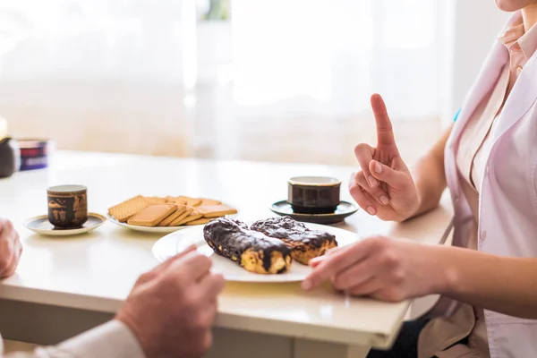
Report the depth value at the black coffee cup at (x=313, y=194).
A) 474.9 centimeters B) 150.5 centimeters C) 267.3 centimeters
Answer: B)
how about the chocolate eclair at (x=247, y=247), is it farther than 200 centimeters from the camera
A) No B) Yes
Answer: A)
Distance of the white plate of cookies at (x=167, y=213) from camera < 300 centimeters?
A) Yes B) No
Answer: A)
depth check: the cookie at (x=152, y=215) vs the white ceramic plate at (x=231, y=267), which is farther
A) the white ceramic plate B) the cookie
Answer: B)
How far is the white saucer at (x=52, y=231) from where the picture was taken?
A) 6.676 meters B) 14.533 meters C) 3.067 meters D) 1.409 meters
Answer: D)
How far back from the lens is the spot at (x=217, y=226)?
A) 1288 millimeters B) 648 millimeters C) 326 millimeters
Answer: A)
